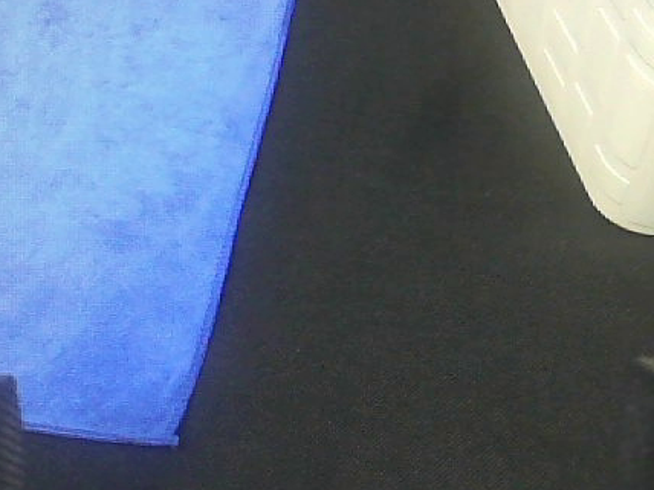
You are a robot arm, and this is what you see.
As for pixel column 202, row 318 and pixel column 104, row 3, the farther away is pixel column 104, row 3.
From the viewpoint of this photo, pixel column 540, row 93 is fifty-two centimetres away.
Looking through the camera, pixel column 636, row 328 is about forty-one centimetres away.
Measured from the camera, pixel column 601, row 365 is forty centimetres away.
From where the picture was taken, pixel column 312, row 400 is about thirty-eight centimetres away.
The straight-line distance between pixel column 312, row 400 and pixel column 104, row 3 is thirty-five centimetres.
